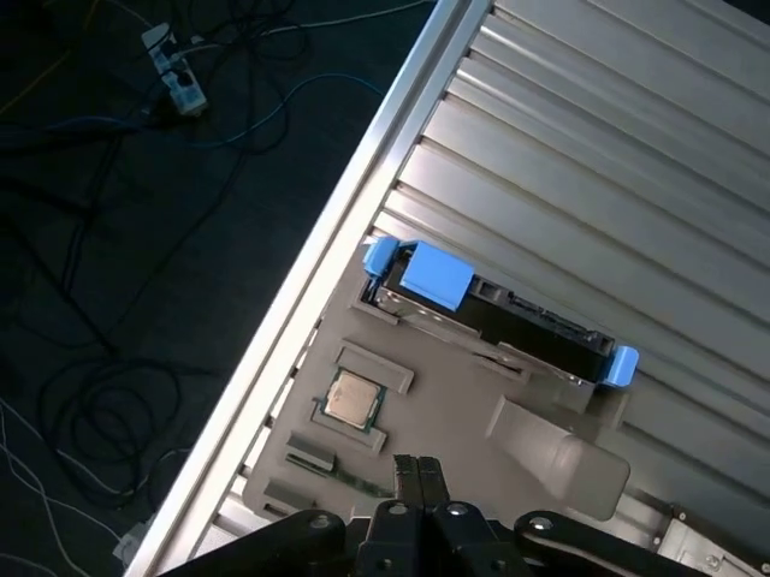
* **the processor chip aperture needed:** 3.7 centimetres.
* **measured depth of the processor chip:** 33.3 centimetres.
